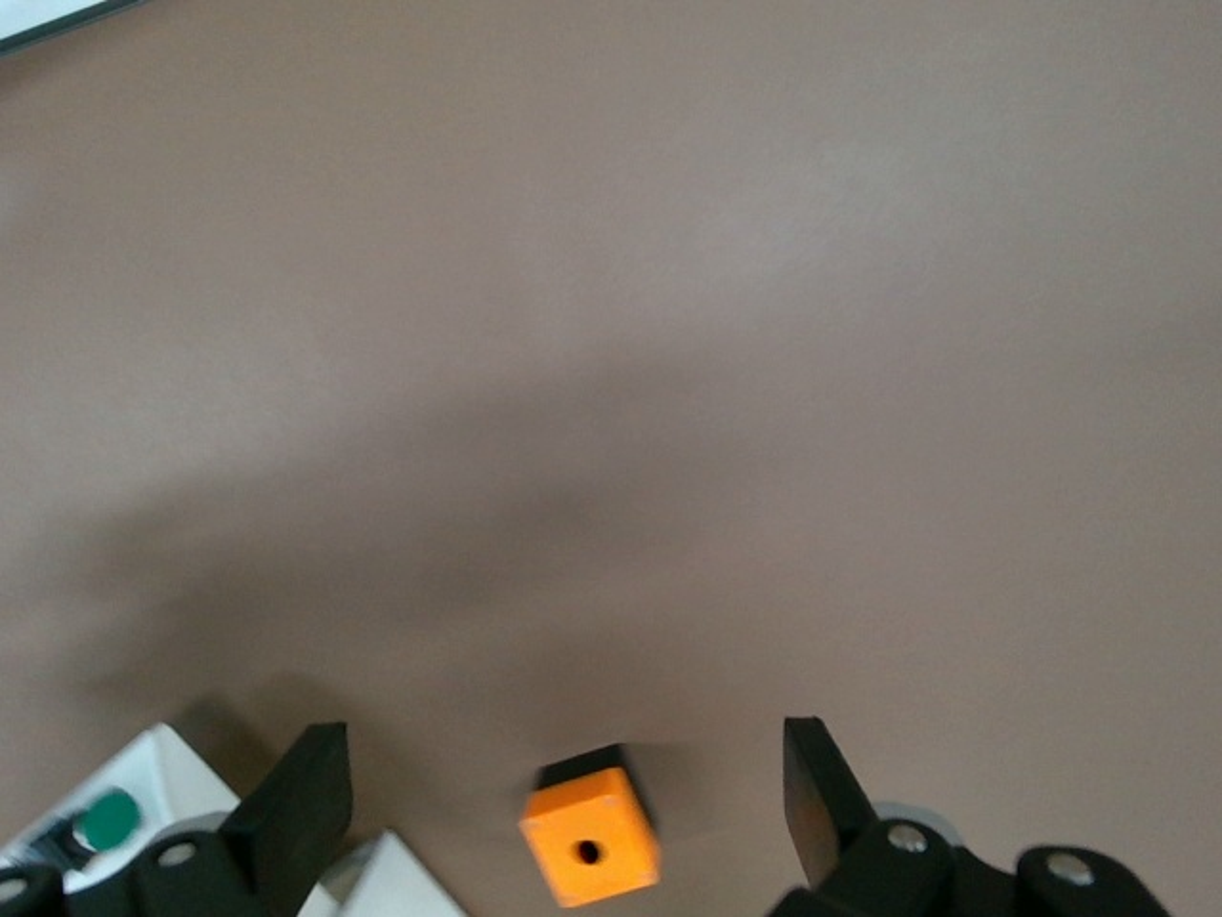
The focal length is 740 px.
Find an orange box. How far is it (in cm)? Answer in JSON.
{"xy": [587, 826], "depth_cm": 52.0}
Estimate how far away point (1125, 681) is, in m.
0.524
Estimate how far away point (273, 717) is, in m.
0.598
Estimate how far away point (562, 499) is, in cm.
53.5
